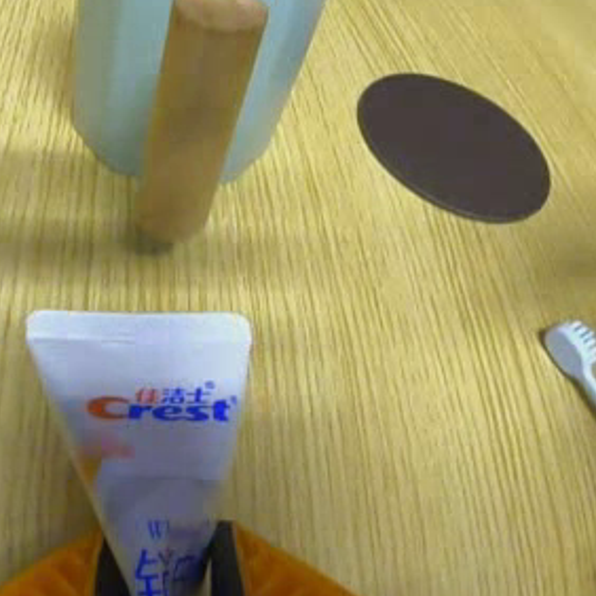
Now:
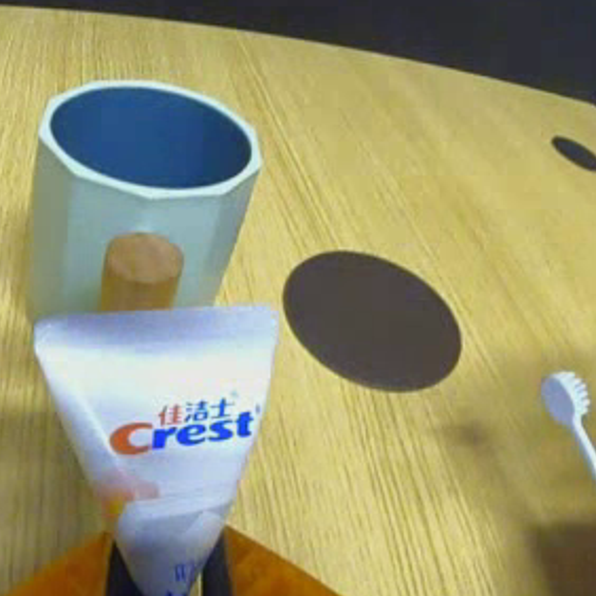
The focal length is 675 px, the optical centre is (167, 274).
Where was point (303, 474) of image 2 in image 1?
[386, 302]
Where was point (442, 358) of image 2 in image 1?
[531, 191]
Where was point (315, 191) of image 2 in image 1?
[385, 15]
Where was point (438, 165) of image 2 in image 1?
[512, 9]
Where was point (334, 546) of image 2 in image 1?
[423, 388]
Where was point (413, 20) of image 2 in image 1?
out of view
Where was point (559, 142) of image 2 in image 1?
out of view
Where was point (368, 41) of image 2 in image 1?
out of view
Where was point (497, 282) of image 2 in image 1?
[582, 125]
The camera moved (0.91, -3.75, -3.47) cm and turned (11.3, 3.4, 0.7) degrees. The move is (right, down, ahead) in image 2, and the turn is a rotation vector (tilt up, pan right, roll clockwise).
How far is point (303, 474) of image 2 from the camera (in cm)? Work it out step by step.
Same point in image 1: (386, 302)
Lens distortion: too large to triangulate
Depth: about 27.0 cm
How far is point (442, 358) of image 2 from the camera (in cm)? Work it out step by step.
Same point in image 1: (531, 191)
Lens distortion: too large to triangulate
Depth: about 33.1 cm
